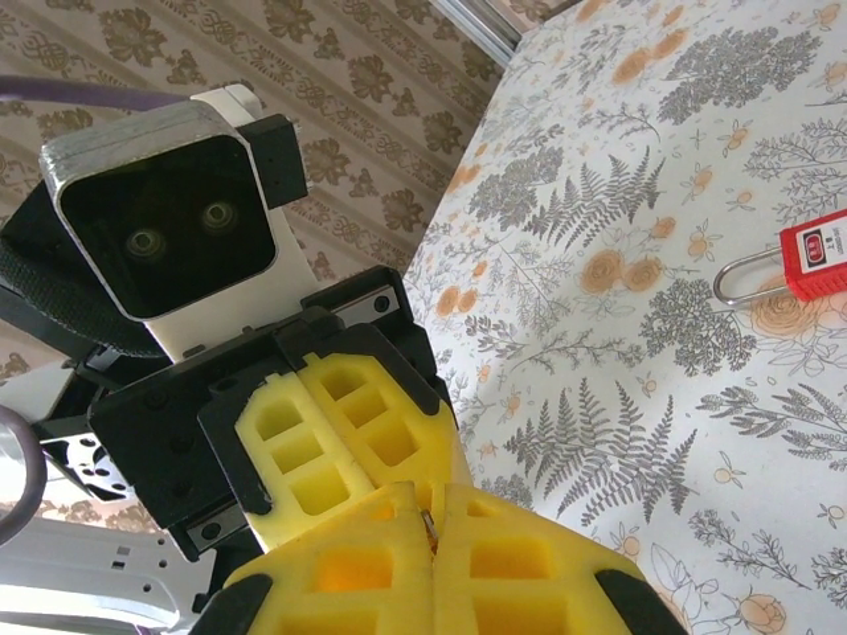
How much reach is still needed along the approach axis to get level with the red padlock at (814, 258)?
A: 185 millimetres
B: 783 millimetres
C: 484 millimetres
D: 299 millimetres
-> A
In this image, how far are the gripper's fingertips from the key at (429, 524)?
-> 17 millimetres
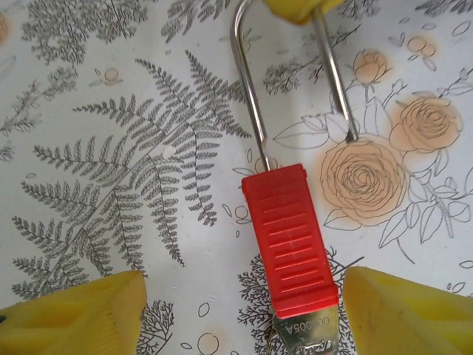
How much reach is still needed along the approach axis to get level with the red padlock at (290, 240)?
-> 17 millimetres
In this image, how far are the gripper's fingertips from the stamped silver key at (307, 330)?
A: 95 millimetres
B: 20 millimetres
C: 44 millimetres
-> C
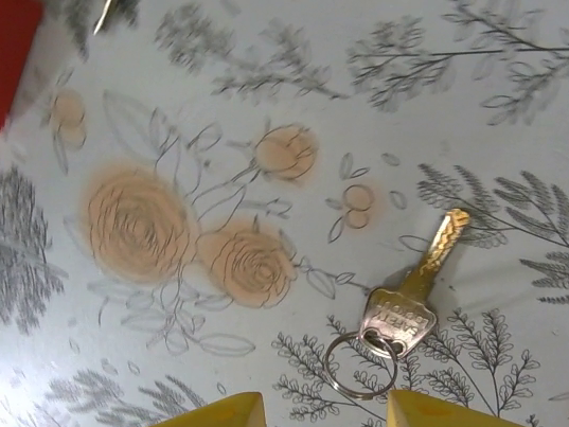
How much reach is still needed along the approach axis to get level with the key at (419, 287)?
A: 77 millimetres
B: 43 millimetres
-> B
In this image, how far are the gripper's fingertips from the blurred red block at (0, 54)?
A: 137 millimetres
B: 197 millimetres
-> A
